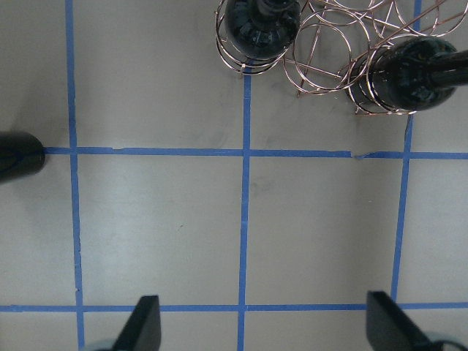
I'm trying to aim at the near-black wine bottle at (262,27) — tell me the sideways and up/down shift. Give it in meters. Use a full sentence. To face the near-black wine bottle at (262,27) head-on, the hand should translate 0.010 meters right and 0.174 meters up.
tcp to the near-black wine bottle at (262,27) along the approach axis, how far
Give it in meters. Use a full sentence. Looking down the gripper's axis, the fingertips are behind the near-black wine bottle at (262,27) by 0.148 meters.
